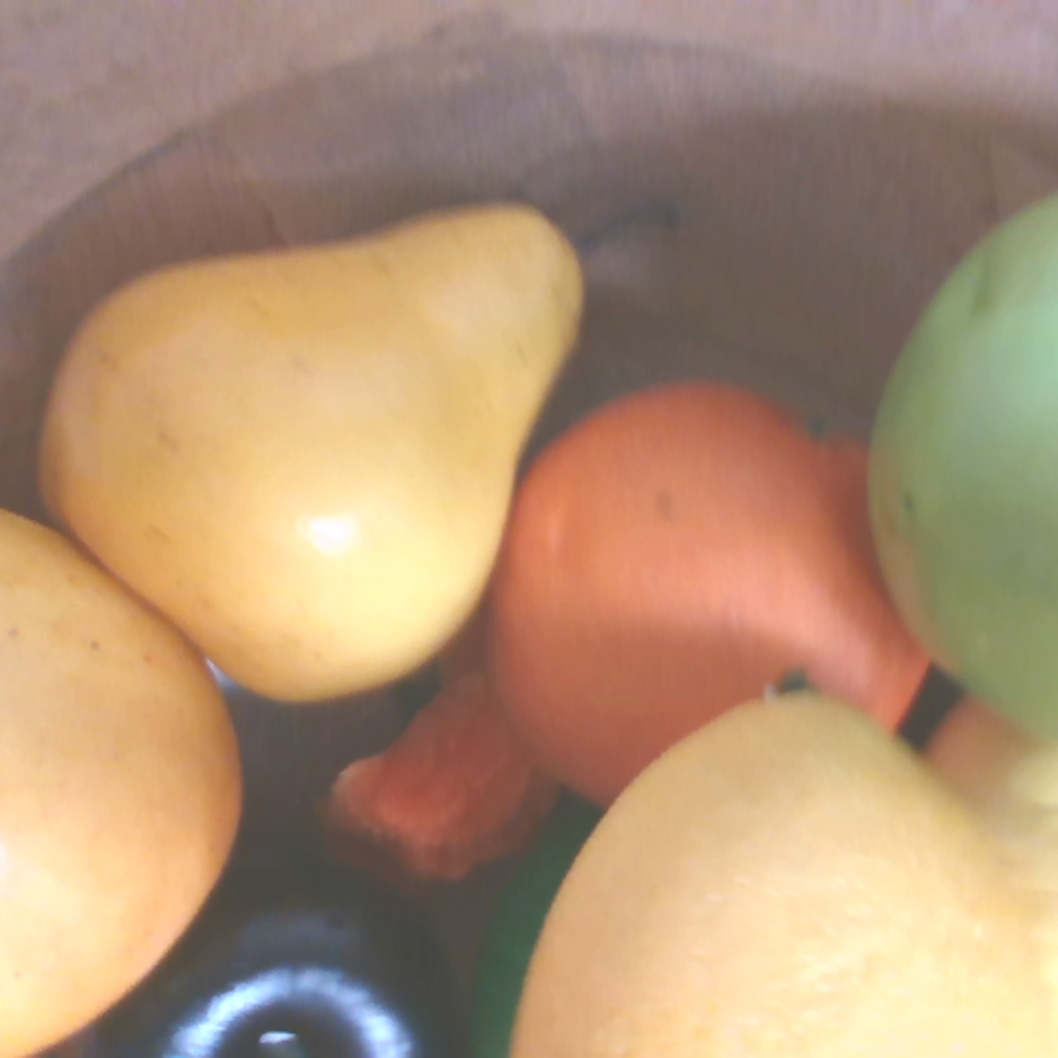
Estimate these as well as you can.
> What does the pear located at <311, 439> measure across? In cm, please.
About 7.1cm.
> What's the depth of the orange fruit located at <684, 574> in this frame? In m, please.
I'd say 0.203m.
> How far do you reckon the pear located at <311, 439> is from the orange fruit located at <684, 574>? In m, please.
Just about 0.058m.
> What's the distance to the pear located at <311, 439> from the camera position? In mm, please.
190mm or so.
